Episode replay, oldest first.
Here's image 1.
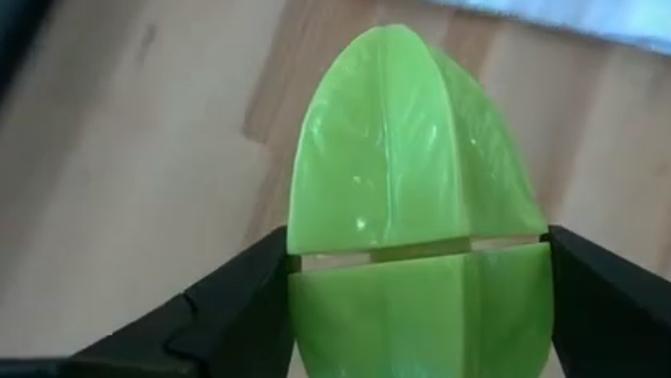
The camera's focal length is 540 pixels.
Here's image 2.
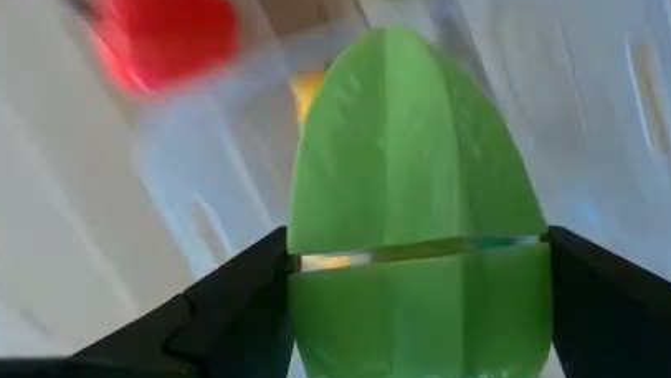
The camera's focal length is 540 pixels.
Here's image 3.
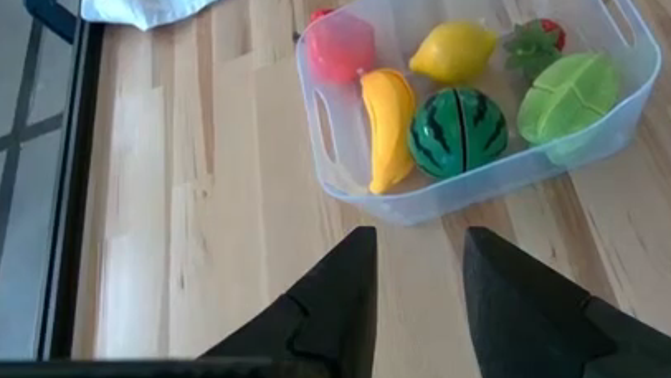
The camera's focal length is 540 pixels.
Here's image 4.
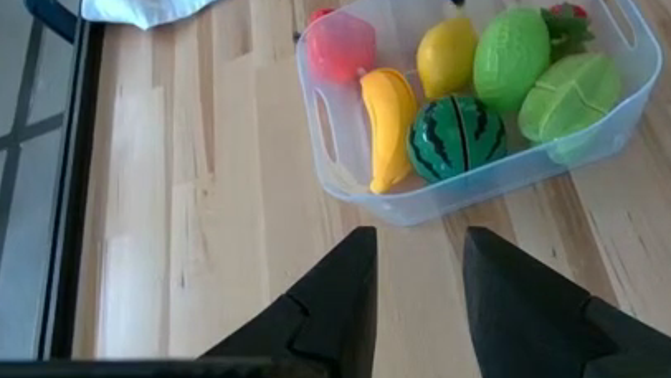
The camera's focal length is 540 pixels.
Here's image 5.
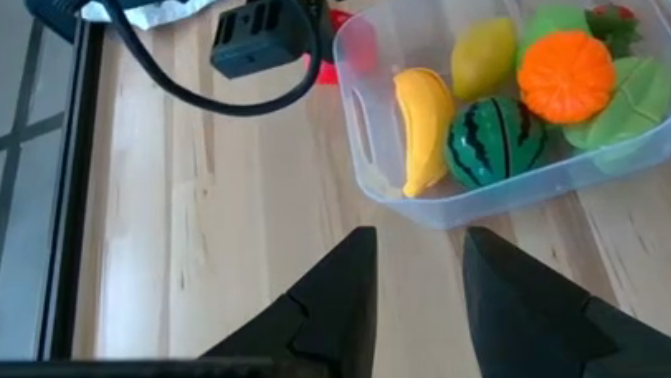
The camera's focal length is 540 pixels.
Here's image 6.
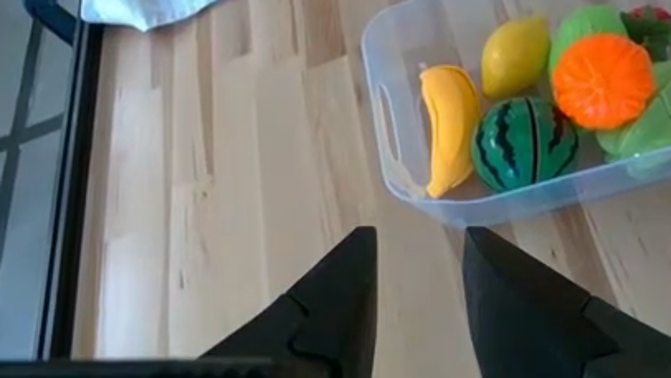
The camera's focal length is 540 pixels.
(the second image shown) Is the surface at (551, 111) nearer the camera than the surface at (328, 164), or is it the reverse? Should be the surface at (328, 164).
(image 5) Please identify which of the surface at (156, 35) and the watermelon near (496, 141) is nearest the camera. It looks like the watermelon near (496, 141) is nearer.
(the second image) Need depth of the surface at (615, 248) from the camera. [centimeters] Roughly 29.8 cm from the viewpoint.
